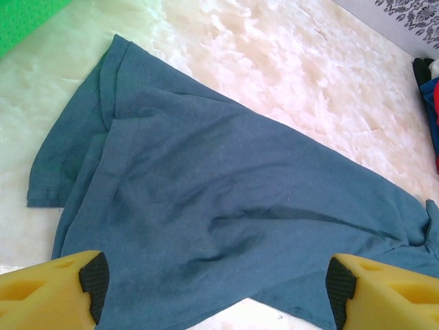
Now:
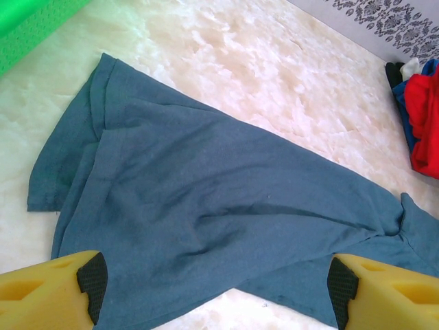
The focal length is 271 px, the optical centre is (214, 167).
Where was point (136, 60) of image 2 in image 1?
[151, 44]
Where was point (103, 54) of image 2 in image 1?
[115, 36]
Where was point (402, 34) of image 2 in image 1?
[434, 27]
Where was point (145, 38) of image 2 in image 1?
[160, 21]
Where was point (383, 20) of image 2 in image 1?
[415, 12]
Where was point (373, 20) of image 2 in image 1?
[404, 11]
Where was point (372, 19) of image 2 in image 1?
[403, 10]
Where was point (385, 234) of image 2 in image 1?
[410, 243]
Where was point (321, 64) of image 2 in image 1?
[346, 57]
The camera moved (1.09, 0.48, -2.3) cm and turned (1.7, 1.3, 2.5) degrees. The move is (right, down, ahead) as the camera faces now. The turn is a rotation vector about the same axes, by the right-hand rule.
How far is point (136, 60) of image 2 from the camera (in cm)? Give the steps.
In image 1: (151, 44)
Lens distortion: small
Without the rotation = (151, 44) rotated by (-1.7, -1.3, -2.5) degrees = (140, 56)
Shift in x = 140 − 136 = 4 px, too small to triangulate
Depth by eye ≈ 30.0 cm
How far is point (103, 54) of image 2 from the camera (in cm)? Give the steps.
In image 1: (115, 36)
Lens distortion: small
Without the rotation = (115, 36) rotated by (-1.7, -1.3, -2.5) degrees = (104, 49)
Shift in y = 49 − 54 = -5 px, too small to triangulate
Depth by eye ≈ 27.4 cm
